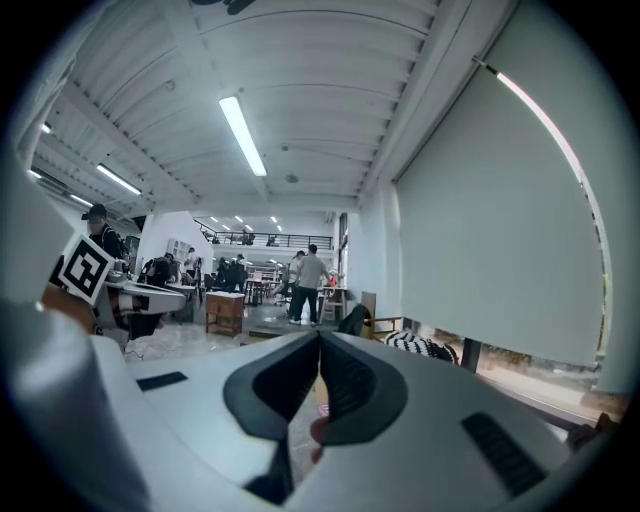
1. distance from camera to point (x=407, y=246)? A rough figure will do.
1.6 m
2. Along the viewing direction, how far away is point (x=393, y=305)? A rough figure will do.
1.6 m
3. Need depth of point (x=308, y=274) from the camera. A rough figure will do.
2.7 m
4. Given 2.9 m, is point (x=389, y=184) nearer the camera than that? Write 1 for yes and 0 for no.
1
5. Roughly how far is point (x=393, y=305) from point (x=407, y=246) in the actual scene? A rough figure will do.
0.7 m
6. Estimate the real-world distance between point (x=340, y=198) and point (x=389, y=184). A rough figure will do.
1.2 m
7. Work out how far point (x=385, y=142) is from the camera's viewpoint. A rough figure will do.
1.5 m
